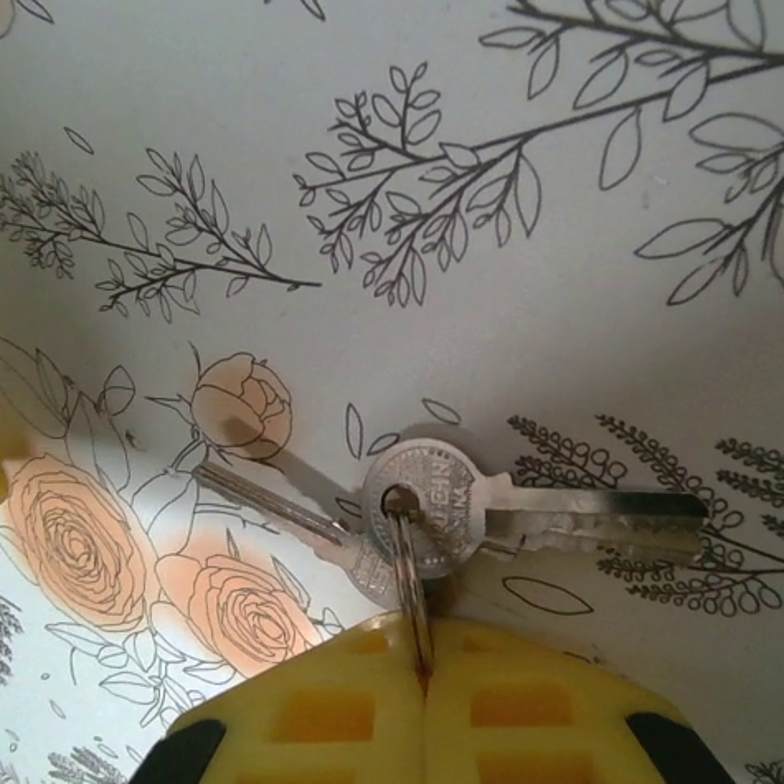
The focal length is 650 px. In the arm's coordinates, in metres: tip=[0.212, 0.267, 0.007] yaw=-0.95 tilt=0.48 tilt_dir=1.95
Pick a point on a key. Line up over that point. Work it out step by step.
Key: at (474, 510)
Going straight down, the gripper lands at: (424, 641)
Error right in the picture ≈ 0.008 m
Error up in the picture ≈ 0.024 m
Picture right, in the arm's axes = (cos(yaw), sin(yaw)) = (cos(-0.95), sin(-0.95)) = (0.582, -0.813)
Picture up, in the arm's axes = (-sin(yaw), cos(yaw)) = (0.813, 0.582)
Move = error right · picture right + error up · picture up = 0.008 · (0.582, -0.813) + 0.024 · (0.813, 0.582) = (0.024, 0.007) m
New position = tip + move = (0.212, 0.267) + (0.024, 0.007) = (0.236, 0.274) m
Length of the move = √(0.024² + 0.007²) = 0.025 m
Lined up before the move (within 0.02 m)? 0.025 ≥ 0.02, so no
